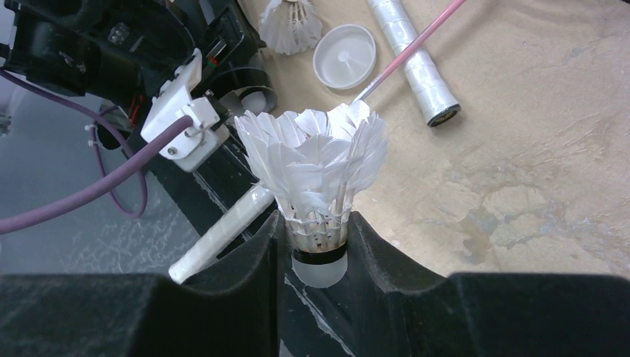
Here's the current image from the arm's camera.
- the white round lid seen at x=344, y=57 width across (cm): 6.5
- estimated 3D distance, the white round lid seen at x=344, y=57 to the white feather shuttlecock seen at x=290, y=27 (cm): 6.5
